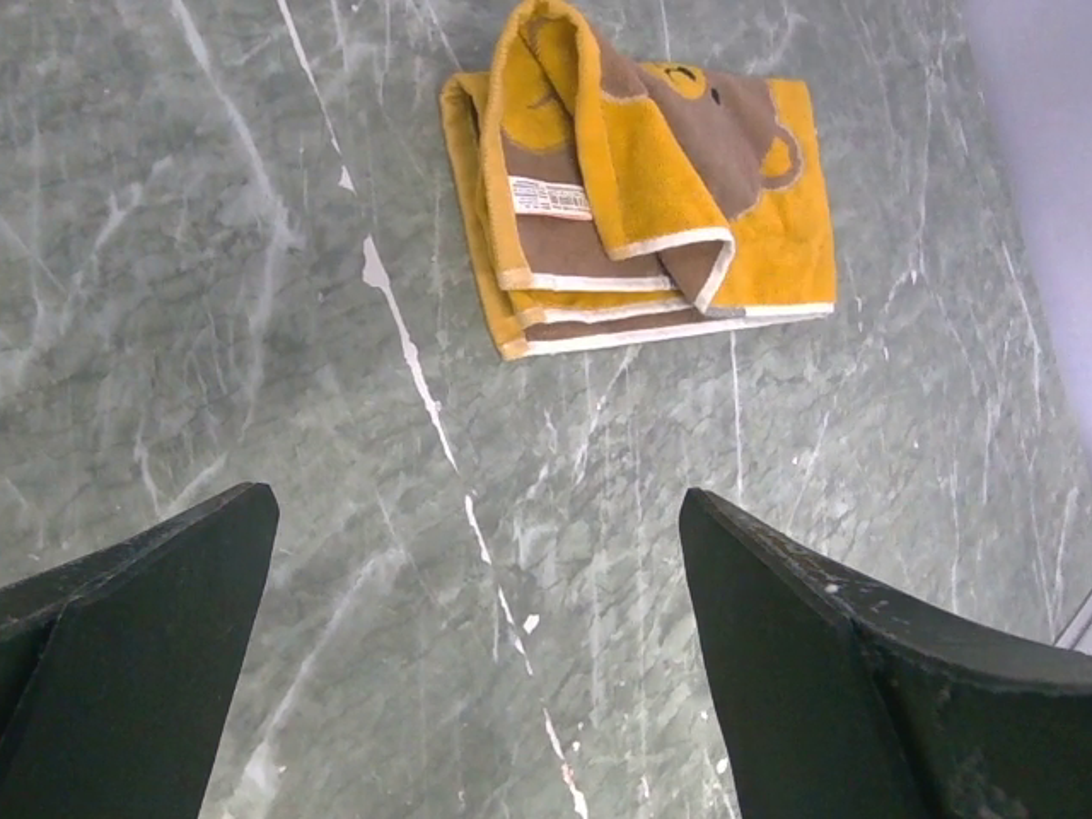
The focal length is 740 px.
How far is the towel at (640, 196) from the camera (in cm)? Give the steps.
Physical span ≈ 13.3 cm
Edges: (620, 54), (660, 338)
Span in pixels = √((660 - 620)² + (338 - 54)²) = 287 px
Depth = focal length · physical span / span in pixels = 740 · 13.3 / 287 = 34.3 cm
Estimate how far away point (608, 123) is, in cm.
32.5
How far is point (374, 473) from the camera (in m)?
0.29
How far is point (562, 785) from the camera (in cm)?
32.0
